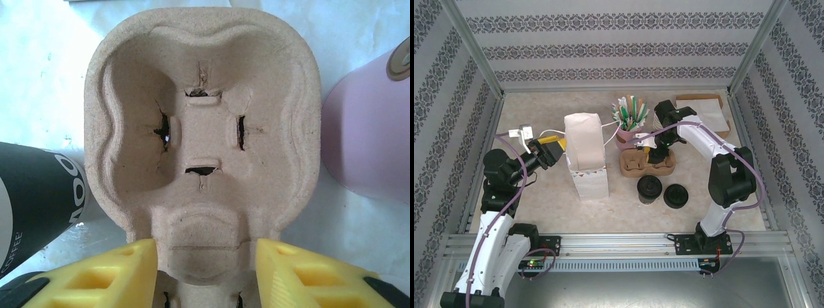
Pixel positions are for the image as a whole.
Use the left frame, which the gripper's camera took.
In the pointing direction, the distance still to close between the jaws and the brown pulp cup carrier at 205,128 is 7.4cm.
